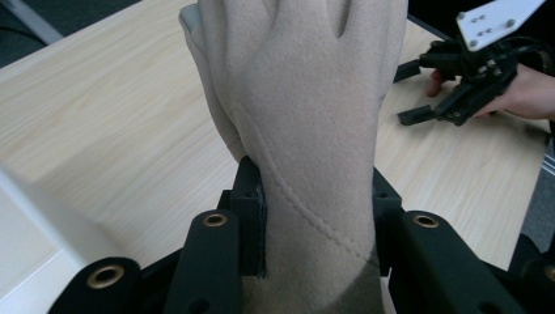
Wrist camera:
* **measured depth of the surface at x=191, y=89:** 365 mm
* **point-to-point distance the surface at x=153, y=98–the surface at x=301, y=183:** 326 mm
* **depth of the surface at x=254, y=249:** 80 mm
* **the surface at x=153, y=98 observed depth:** 351 mm
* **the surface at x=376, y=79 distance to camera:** 81 mm
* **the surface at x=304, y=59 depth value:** 81 mm
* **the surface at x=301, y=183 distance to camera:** 78 mm
